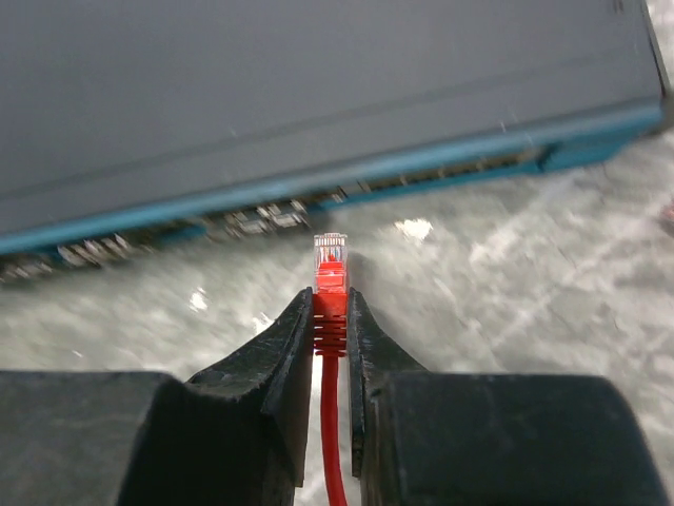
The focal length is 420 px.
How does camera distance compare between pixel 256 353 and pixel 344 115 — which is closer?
pixel 256 353

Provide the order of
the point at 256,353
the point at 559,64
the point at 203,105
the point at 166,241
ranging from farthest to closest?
the point at 166,241
the point at 203,105
the point at 559,64
the point at 256,353

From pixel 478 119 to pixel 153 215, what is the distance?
0.374ft

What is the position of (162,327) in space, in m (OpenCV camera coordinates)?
(-0.083, 0.035, 0.187)

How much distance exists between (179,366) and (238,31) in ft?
0.46

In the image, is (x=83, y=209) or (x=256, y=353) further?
(x=83, y=209)

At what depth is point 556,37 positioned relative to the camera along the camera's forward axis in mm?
122

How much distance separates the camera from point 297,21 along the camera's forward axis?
14.2 centimetres

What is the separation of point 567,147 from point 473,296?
62mm

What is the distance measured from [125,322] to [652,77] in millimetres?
219

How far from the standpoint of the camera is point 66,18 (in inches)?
6.51

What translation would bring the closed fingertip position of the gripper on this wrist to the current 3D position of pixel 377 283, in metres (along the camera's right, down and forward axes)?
(0.018, -0.005, 0.019)

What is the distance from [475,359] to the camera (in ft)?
0.51

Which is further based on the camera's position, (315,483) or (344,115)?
(315,483)

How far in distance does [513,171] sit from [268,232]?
0.339 ft

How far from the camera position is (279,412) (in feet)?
0.23

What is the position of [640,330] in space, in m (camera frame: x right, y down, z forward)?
(0.105, 0.028, 0.146)

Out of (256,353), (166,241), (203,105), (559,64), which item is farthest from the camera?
(166,241)

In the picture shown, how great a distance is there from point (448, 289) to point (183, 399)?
13.5 centimetres

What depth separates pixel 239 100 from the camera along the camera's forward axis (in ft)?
0.47

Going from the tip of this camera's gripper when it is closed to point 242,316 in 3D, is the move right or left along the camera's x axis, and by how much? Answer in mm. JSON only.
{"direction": "left", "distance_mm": 39}

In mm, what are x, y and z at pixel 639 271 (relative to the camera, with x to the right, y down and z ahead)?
(107, 7, 148)

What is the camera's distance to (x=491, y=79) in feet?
0.41

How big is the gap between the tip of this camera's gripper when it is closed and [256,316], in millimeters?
45

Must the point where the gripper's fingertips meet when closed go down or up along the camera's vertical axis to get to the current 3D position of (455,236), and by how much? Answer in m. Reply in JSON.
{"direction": "up", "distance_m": 0.024}

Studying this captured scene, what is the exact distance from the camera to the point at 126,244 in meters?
0.16

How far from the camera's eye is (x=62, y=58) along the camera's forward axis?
16.3 cm
